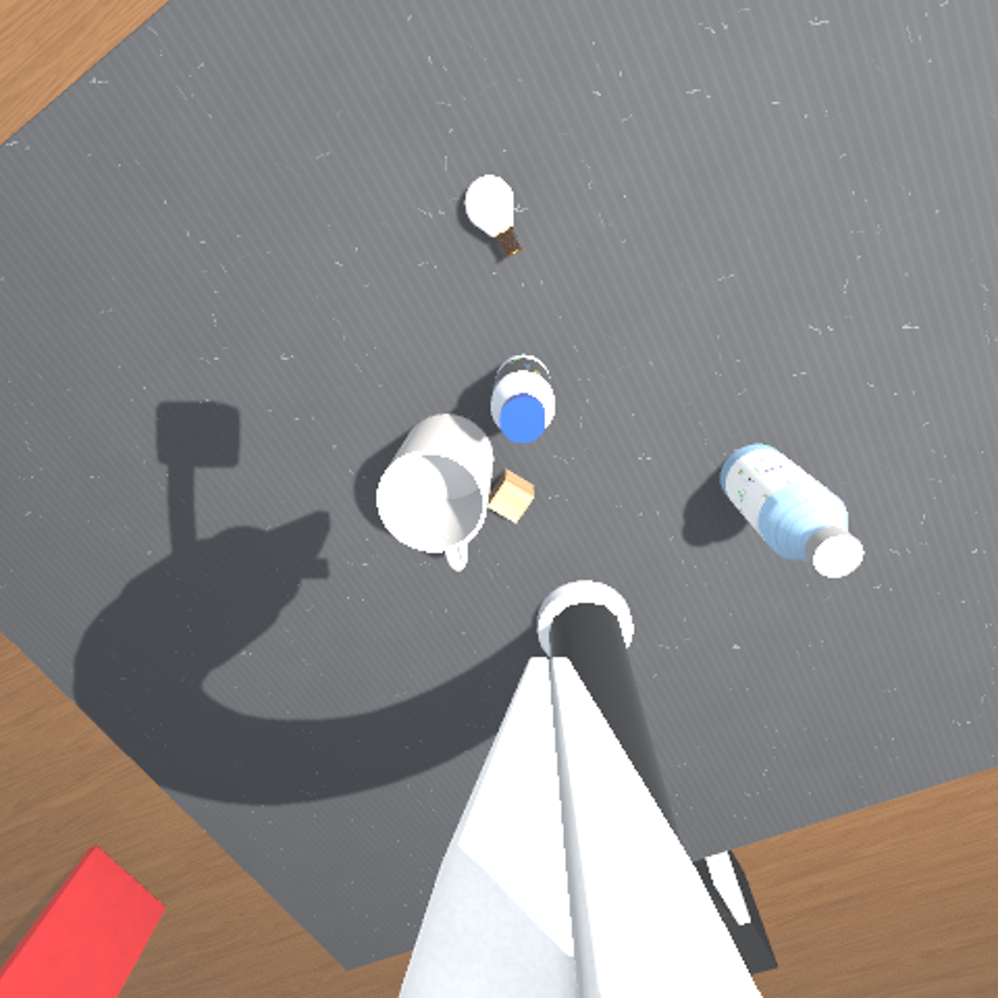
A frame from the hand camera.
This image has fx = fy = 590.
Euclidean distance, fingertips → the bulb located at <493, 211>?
0.366 m

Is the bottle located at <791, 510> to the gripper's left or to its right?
right

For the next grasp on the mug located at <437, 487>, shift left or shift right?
left

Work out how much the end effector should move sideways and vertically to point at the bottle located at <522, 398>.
0.001 m to the left, 0.010 m up

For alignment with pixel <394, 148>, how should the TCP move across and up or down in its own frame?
0.096 m to the left, 0.166 m up

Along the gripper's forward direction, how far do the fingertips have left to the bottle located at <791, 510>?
0.264 m

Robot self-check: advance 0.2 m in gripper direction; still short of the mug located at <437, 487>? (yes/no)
yes

